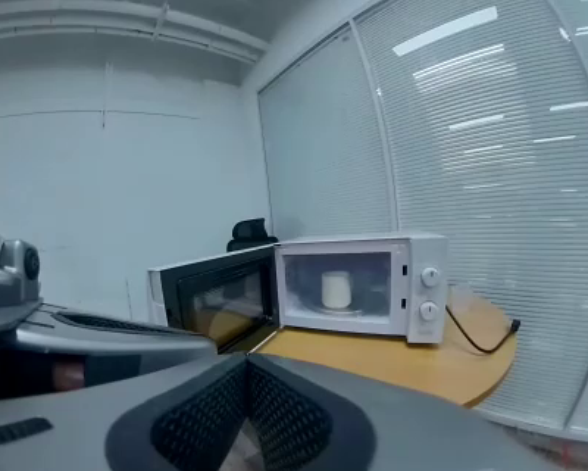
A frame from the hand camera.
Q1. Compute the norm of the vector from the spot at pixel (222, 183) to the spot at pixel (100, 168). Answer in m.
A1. 1.10

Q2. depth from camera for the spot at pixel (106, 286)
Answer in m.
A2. 1.31

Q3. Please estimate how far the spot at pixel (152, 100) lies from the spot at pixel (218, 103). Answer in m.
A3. 0.69

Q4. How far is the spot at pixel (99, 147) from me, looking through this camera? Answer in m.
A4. 1.31

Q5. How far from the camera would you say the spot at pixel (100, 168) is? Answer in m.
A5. 1.32

